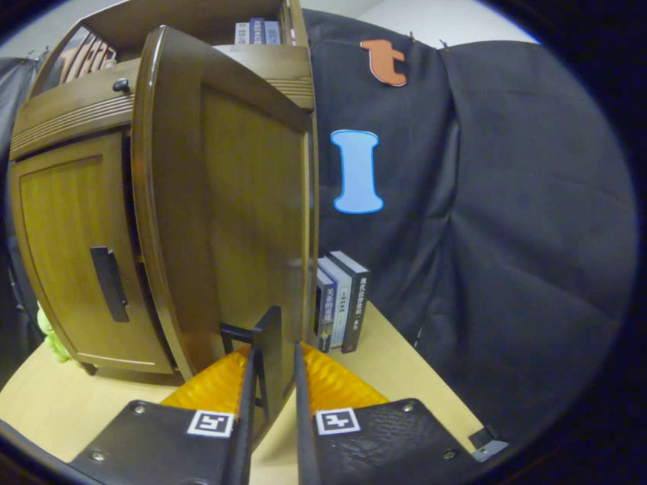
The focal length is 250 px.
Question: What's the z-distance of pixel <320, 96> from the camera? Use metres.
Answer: Its depth is about 0.681 metres.

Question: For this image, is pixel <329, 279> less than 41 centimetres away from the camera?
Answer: No.

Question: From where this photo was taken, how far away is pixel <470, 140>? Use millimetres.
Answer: Its depth is about 754 millimetres.

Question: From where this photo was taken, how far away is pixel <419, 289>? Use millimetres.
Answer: 962 millimetres, roughly.

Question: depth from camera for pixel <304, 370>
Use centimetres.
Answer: Maybe 10.5 centimetres.

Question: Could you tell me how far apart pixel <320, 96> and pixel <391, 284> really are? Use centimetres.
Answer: Roughly 80.3 centimetres in a straight line.

